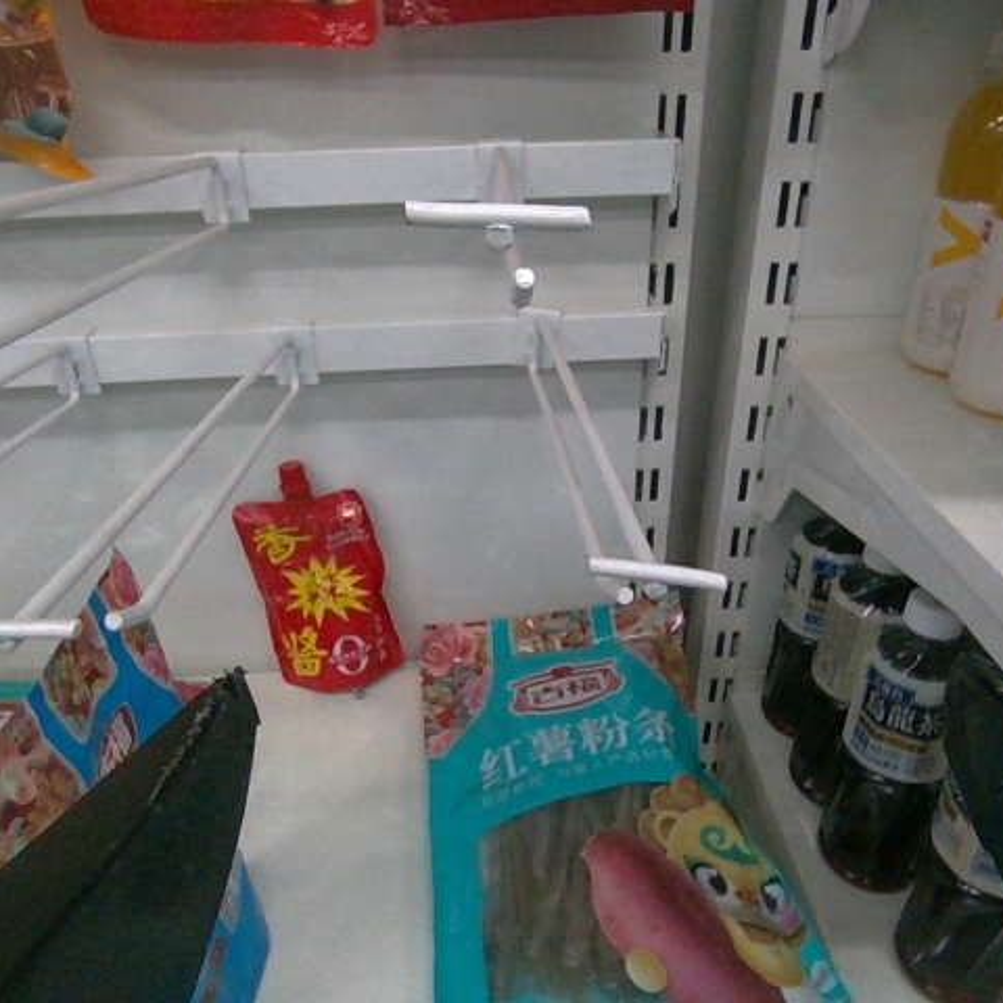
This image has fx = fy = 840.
Is the red pouch seen at column 312, row 548 or the teal packet seen at column 598, row 872 the nearer one?
the teal packet
In the real world, how wide is the red pouch seen at column 312, row 548? (Unit: mm)
90 millimetres
